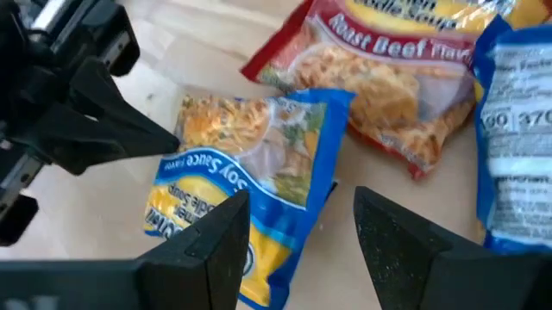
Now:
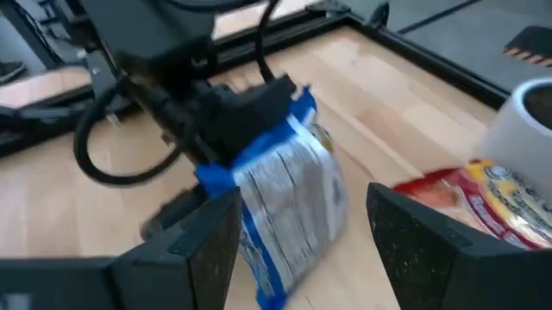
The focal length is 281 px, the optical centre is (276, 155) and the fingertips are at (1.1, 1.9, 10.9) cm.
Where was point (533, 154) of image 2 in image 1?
out of view
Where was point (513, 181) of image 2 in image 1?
out of view
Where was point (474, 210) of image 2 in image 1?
[337, 36]
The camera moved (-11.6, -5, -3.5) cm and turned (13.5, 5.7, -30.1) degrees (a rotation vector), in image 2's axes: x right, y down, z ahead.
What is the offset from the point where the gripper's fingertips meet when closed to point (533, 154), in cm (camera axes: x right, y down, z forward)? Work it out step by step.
Same point in image 1: out of view, so can't triangulate
Depth by eye ~ 23.8 cm
Right of the camera ~ 22.0 cm
Down from the camera ~ -0.1 cm
From the fingertips = (right, down, depth) - fingertips = (22.0, -0.1, 23.8) - (1.1, 1.9, 10.9) = (20.9, -2.0, 12.9) cm
Between the fingers? no
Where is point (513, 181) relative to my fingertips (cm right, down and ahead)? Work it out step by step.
Same point in image 1: out of view, so can't triangulate
Depth by eye ~ 23.5 cm
Right of the camera ~ 20.1 cm
Down from the camera ~ 2.2 cm
From the fingertips = (right, down, depth) - fingertips = (20.1, 2.2, 23.5) - (1.1, 1.9, 10.9) = (19.0, 0.3, 12.6) cm
Between the fingers? no
